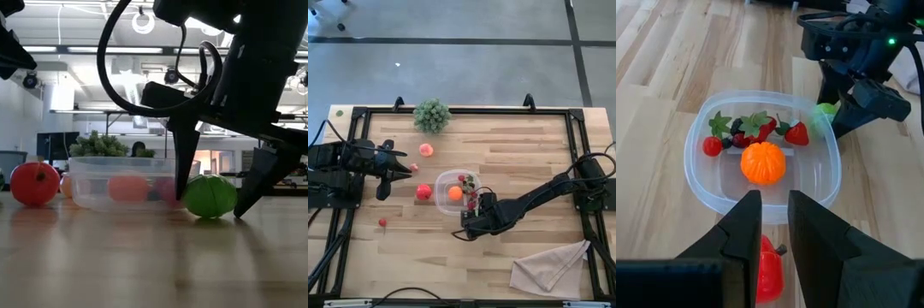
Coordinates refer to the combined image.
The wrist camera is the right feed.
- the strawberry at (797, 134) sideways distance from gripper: 4.5 cm right
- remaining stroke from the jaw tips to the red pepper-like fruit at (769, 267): 9.9 cm
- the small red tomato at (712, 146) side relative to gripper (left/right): left
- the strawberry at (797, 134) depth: 35.5 cm
